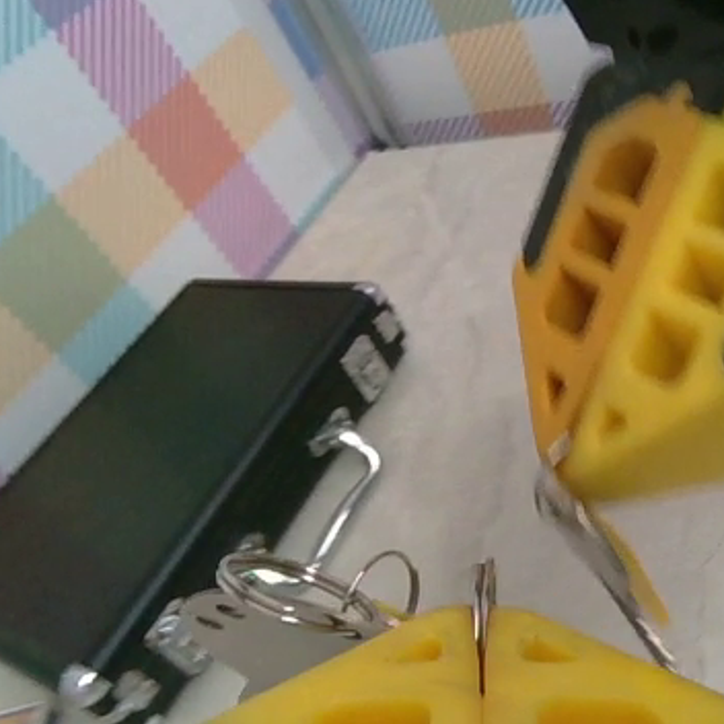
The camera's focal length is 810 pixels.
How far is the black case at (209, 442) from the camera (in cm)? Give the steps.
True span: about 29.0 cm
Edges: (21, 671), (340, 285)
Span in pixels = sqrt((340 - 21)^2 + (671 - 285)^2) = 501 px
Depth = focal length * true span / span in pixels = 810 * 29.0 / 501 = 46.9 cm
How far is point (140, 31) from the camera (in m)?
0.677
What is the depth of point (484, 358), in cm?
54.6
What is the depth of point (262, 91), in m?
0.789
